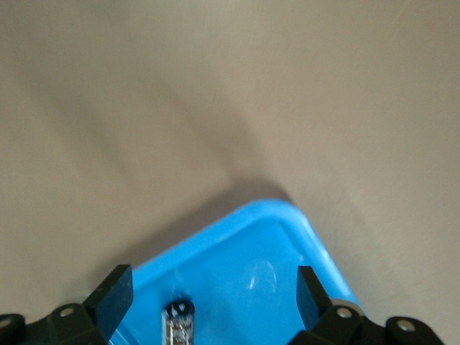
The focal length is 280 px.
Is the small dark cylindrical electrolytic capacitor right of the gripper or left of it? Left.
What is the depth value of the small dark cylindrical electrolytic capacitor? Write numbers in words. Twenty-five centimetres.
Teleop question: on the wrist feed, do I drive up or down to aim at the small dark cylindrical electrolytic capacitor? Down.
